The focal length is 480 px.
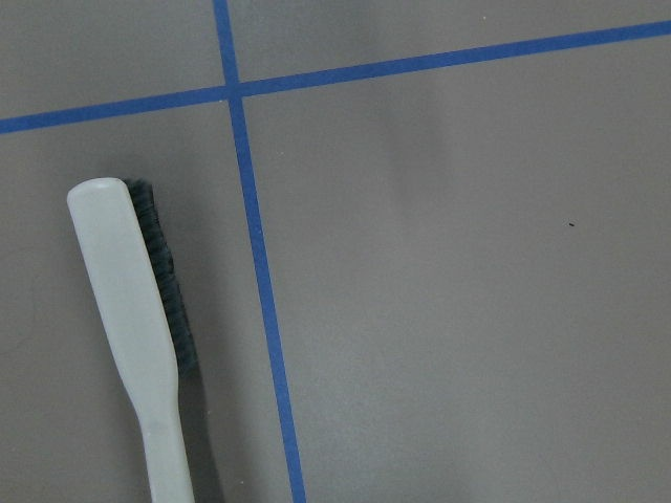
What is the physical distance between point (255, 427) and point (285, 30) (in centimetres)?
29.3

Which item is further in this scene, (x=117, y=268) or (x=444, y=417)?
(x=444, y=417)

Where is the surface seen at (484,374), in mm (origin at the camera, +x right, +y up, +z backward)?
(112, -95, -368)

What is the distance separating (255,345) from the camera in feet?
1.19

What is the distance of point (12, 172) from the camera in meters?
0.35

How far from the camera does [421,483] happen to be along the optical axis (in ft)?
1.22

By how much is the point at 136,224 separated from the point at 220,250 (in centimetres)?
6.7

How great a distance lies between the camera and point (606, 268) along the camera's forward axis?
36.5 centimetres

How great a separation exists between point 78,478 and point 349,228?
278 mm

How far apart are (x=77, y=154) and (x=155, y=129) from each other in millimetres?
59

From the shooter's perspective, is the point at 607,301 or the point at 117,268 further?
the point at 607,301

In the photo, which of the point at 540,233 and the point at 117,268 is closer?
the point at 117,268

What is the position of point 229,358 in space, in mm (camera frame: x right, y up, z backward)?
(-80, -81, -362)

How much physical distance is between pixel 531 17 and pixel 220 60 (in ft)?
0.74

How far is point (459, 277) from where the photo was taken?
0.36 metres

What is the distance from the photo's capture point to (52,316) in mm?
356

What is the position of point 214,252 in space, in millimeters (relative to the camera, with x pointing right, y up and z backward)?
(-90, -2, -356)

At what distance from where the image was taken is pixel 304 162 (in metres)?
0.35

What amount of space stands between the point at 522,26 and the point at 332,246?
0.694 feet

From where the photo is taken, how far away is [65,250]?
0.35 metres

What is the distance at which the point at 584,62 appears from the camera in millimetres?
355
